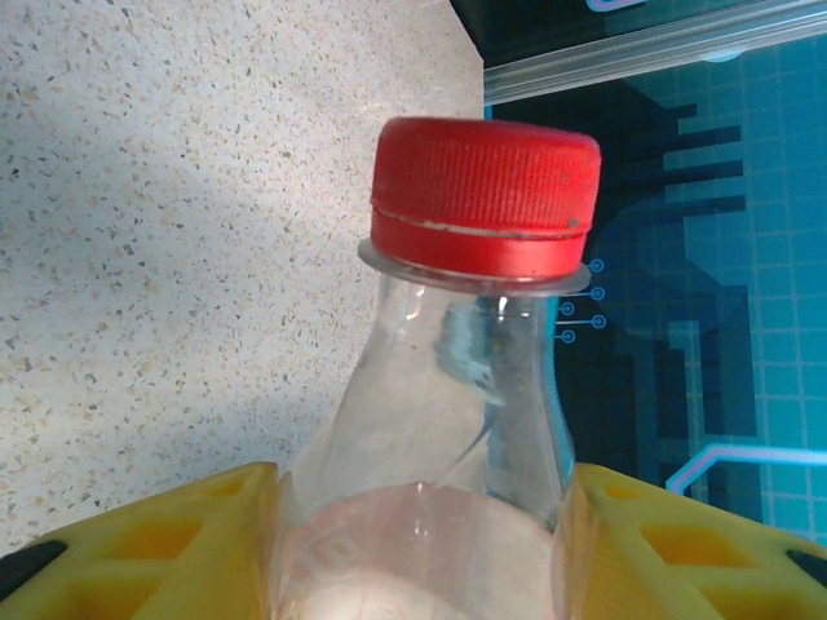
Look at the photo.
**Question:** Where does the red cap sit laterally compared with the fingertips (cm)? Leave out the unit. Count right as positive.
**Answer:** 0.9

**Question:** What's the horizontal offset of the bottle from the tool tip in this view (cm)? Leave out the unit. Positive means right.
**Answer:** 0.1

